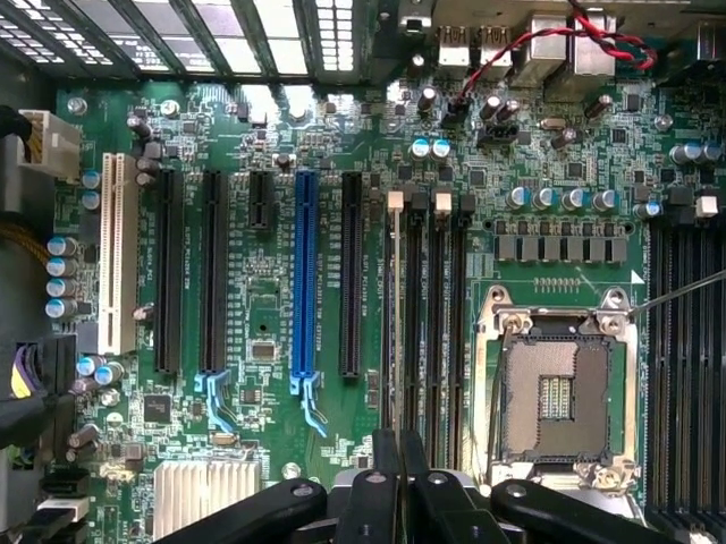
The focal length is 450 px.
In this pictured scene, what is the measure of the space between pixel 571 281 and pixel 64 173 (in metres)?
0.232

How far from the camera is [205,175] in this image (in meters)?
0.194

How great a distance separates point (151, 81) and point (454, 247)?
0.159 metres

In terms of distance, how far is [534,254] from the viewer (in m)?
0.201

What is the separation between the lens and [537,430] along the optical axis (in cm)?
20.4

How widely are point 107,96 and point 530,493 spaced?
22.7 cm

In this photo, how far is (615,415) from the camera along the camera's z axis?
0.207 metres

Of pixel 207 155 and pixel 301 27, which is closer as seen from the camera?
pixel 301 27

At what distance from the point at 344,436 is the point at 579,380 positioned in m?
0.111

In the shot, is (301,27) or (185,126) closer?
(301,27)

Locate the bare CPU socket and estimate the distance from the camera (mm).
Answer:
(557, 392), 206 mm

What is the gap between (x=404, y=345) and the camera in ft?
0.667

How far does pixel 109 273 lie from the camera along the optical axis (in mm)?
189

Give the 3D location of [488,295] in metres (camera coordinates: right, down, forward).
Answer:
(0.058, 0.008, 0.206)

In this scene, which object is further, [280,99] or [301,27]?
[280,99]

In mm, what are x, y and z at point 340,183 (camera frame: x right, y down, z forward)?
(-10, -43, 205)

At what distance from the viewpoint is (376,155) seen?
20.6 cm

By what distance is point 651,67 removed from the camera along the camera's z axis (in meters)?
0.208
